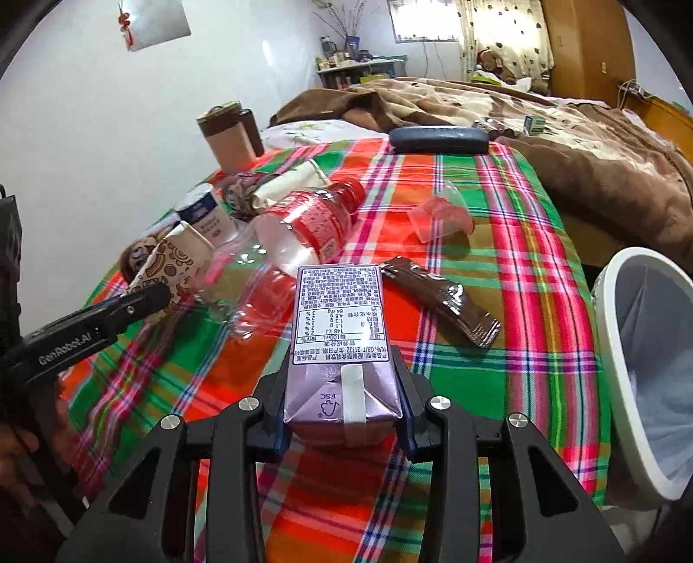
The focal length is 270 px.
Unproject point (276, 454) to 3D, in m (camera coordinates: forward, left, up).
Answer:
(0.064, 0.018, -0.048)

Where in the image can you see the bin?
(620, 347)

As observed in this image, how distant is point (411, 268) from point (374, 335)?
0.089 metres

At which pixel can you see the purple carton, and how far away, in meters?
(340,342), 0.090 meters

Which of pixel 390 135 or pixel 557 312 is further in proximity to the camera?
pixel 390 135

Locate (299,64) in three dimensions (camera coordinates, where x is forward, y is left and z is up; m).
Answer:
(1.575, 0.324, 1.801)

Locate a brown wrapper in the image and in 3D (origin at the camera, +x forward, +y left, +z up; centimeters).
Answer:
(442,301), at (14.4, -5.9, -0.8)

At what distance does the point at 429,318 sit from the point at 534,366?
0.230 ft

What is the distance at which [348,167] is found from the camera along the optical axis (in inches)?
12.83

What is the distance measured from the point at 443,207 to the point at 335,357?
14.2cm

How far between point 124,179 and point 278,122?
723 mm

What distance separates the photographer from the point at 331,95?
775 mm

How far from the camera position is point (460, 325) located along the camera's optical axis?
5.23 inches

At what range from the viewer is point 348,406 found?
76 mm

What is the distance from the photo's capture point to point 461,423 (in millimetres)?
65

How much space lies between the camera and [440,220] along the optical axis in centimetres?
18.2

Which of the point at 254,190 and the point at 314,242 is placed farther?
the point at 254,190

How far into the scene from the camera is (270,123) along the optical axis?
2.760 ft

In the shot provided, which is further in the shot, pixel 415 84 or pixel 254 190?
pixel 415 84

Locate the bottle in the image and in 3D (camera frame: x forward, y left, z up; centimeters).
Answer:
(299, 243), at (15.7, 2.4, 2.6)

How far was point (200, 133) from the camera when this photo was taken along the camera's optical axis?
3.549ft
